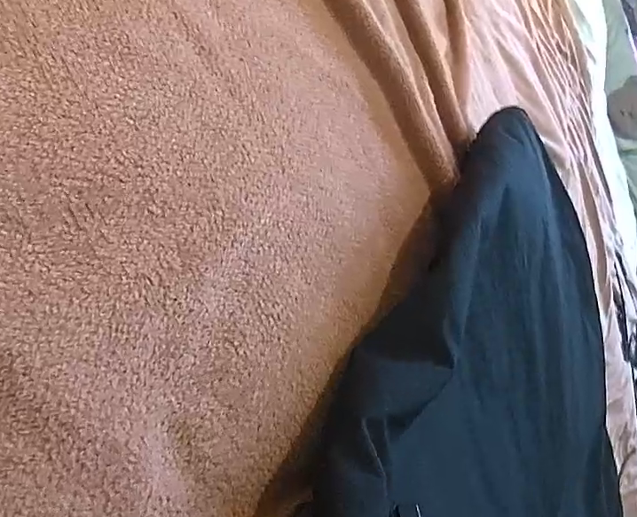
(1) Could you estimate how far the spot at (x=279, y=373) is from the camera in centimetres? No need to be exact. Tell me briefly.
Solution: 13 centimetres.
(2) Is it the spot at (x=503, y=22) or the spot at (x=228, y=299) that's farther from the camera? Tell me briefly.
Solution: That's the spot at (x=503, y=22).
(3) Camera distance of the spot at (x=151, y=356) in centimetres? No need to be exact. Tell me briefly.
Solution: The spot at (x=151, y=356) sits about 10 centimetres away.
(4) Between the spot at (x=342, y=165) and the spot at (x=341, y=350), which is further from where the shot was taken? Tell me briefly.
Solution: It would be the spot at (x=342, y=165).
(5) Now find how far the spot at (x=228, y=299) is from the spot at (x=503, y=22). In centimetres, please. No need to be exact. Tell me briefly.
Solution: About 46 centimetres, straight-line.
